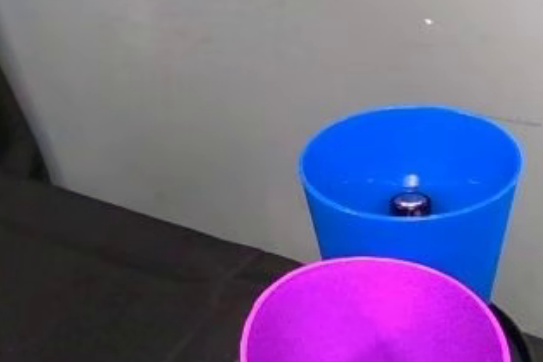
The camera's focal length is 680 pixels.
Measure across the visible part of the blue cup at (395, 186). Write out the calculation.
Real span ≈ 6.2 cm
Opposite edges: (299, 162), (509, 215)
Span in the image = √((509 − 299)² + (215 − 162)²) = 217 px
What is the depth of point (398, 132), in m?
0.220
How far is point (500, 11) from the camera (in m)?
0.588
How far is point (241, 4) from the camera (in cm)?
71.9
